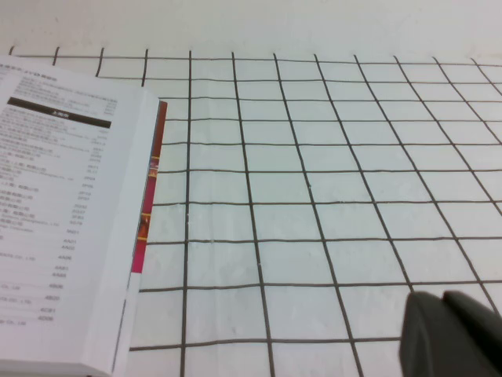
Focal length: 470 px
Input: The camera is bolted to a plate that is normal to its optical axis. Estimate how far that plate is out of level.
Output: 50°
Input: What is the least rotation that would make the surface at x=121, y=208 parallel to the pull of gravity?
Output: 82°
